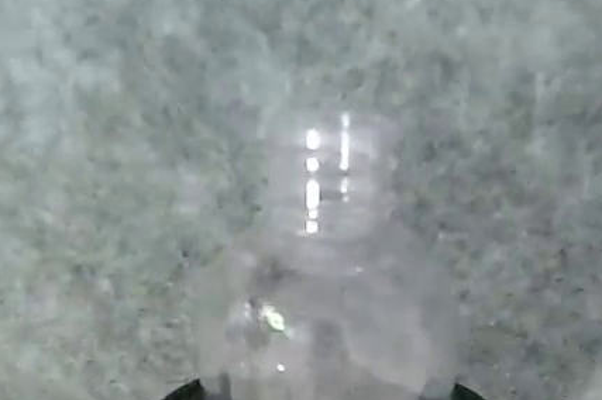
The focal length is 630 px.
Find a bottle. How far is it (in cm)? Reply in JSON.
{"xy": [327, 321], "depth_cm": 11.4}
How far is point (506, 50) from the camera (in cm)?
10.5
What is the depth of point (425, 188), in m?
0.11
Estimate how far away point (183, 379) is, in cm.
13.1
